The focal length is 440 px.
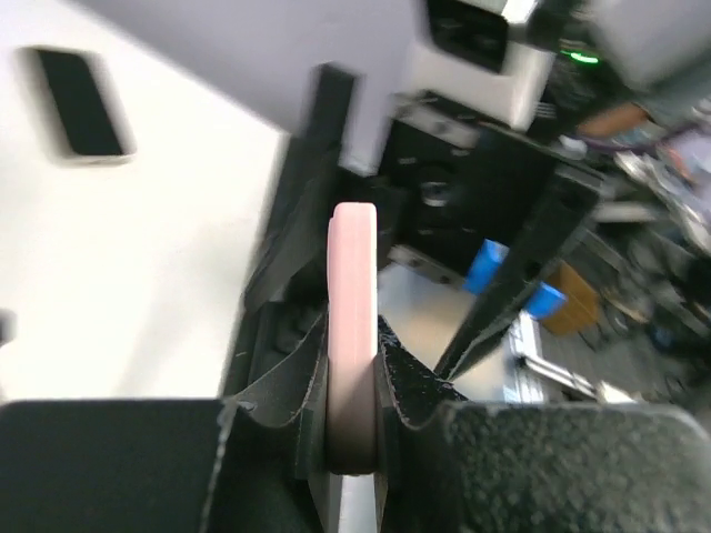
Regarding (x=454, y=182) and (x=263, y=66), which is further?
(x=263, y=66)

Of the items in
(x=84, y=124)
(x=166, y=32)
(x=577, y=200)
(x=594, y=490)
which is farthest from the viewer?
(x=166, y=32)

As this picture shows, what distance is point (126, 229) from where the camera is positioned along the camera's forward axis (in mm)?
468

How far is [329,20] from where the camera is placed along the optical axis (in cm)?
59.5

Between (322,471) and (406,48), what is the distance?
0.639 metres

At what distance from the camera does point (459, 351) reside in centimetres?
19.7

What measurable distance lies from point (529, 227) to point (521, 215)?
2.6cm

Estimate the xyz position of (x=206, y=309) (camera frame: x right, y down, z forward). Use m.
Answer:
(-0.172, 0.040, 0.491)

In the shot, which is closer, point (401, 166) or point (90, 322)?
point (401, 166)

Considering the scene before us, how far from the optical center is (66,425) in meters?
0.033

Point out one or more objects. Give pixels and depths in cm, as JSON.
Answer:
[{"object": "dark slab", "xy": [78, 102], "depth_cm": 48.1}]

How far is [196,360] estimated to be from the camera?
461mm

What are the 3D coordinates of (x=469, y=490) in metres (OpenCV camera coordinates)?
(0.008, 0.016, 0.032)

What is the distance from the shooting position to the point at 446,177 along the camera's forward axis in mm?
226

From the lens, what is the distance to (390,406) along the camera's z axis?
0.073m

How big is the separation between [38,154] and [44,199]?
0.051 m

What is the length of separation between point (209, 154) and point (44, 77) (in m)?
0.189

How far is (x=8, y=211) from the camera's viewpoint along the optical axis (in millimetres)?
404
